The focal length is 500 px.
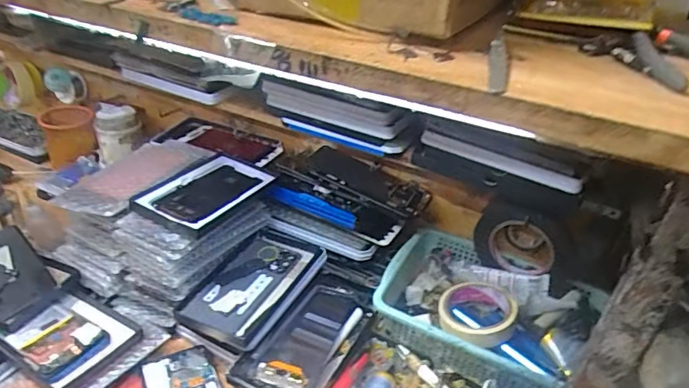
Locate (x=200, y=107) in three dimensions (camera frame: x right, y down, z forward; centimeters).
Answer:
(-22.9, -13.7, 79.0)

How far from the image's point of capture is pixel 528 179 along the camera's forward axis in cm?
53.7

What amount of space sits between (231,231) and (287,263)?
0.082 metres

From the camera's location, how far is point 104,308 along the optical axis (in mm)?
583

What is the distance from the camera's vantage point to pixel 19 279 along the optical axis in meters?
0.575

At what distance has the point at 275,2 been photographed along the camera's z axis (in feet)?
1.184

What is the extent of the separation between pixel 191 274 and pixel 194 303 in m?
0.036

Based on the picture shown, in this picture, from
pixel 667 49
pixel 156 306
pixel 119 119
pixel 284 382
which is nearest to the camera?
pixel 667 49

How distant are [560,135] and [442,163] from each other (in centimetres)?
32.0

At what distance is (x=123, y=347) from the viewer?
21.12 inches

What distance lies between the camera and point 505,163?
54.7 centimetres

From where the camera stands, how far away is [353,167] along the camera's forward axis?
27.68 inches

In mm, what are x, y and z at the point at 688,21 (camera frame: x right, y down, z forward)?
(384, -193, 555)

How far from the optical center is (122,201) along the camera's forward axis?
1.822ft

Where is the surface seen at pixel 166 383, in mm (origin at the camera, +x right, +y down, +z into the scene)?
(-188, 201, 526)

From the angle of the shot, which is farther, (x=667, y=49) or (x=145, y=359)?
(x=145, y=359)

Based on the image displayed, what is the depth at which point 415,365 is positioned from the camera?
0.577m

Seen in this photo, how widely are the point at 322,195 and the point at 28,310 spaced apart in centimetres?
36.6

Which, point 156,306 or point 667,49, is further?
point 156,306

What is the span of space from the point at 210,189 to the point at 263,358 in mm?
214

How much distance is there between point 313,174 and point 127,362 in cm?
31.6

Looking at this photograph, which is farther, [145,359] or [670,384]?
[145,359]

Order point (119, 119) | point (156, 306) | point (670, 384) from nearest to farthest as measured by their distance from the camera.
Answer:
point (670, 384), point (156, 306), point (119, 119)
